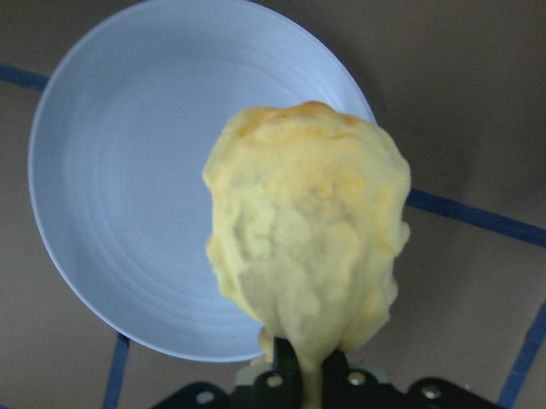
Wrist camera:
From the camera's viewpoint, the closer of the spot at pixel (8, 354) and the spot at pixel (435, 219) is the spot at pixel (435, 219).
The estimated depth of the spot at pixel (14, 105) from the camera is 249 millimeters.
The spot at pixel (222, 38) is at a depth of 220 millimeters.
